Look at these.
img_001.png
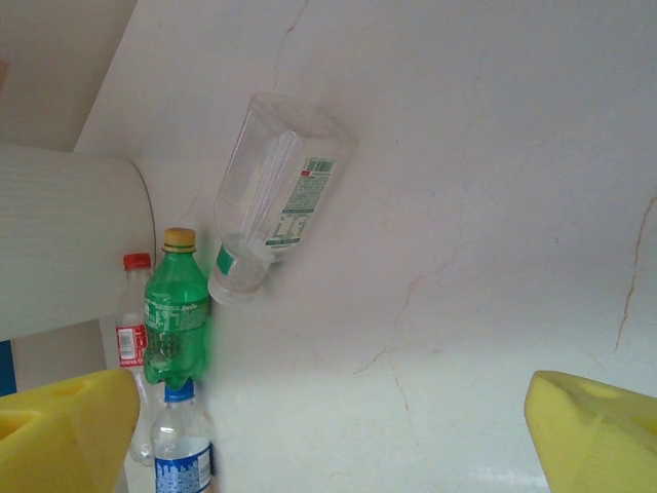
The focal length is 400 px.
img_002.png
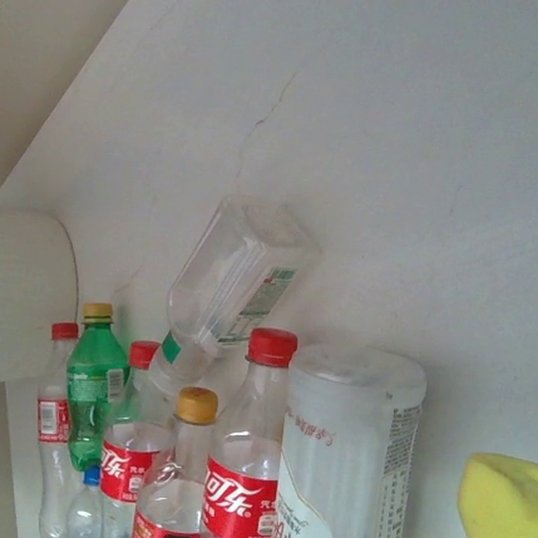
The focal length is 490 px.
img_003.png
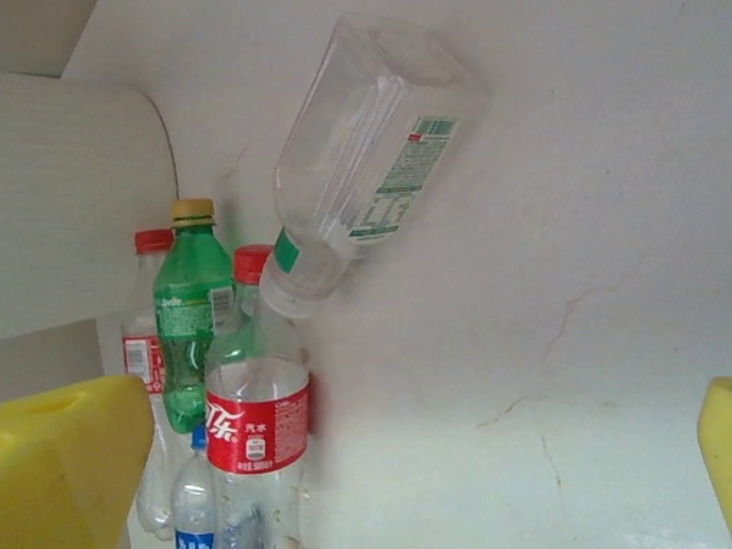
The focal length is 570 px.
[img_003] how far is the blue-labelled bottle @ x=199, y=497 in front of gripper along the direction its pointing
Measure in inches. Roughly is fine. About 8 inches, forward only.
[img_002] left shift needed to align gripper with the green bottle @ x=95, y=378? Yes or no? Yes
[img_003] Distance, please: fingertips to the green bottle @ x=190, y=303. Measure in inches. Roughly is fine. Around 13 inches, I'd say.
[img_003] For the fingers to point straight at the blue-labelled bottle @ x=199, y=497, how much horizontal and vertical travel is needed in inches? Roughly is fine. Translate 6 inches to the left and 12 inches down.
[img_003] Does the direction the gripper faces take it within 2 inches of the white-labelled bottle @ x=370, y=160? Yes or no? Yes
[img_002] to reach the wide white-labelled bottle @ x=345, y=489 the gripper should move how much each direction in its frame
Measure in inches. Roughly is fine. 2 inches to the right, 4 inches down and 4 inches forward, relative to the hand.
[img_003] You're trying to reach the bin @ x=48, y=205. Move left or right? Hmm, left.
